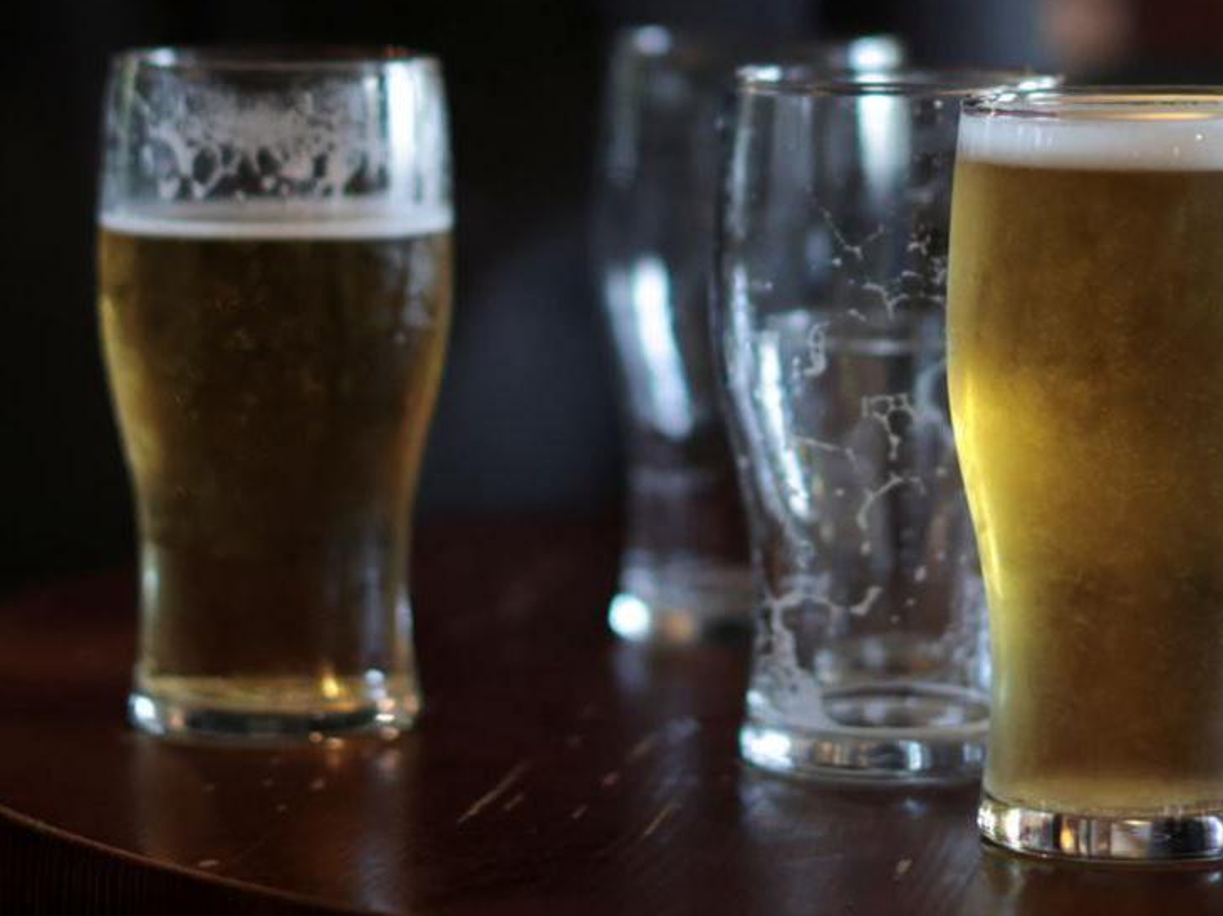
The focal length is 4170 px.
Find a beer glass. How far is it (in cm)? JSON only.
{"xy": [1143, 452], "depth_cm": 81.1}
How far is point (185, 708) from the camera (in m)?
0.94
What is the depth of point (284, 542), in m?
0.95
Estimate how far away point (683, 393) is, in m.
1.12
